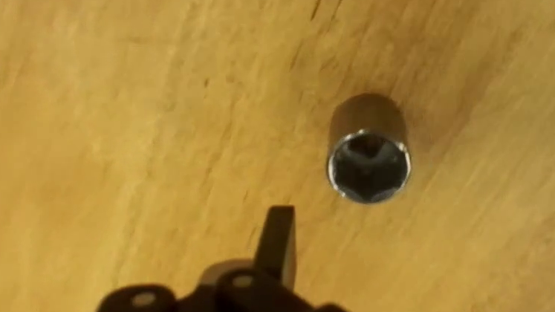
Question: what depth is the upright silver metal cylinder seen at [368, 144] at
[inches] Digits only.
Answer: 7.5

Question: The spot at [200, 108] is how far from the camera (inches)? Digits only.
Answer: 8.0

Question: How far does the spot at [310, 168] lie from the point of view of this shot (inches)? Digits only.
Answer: 8.3

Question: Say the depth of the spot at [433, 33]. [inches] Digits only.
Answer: 7.1

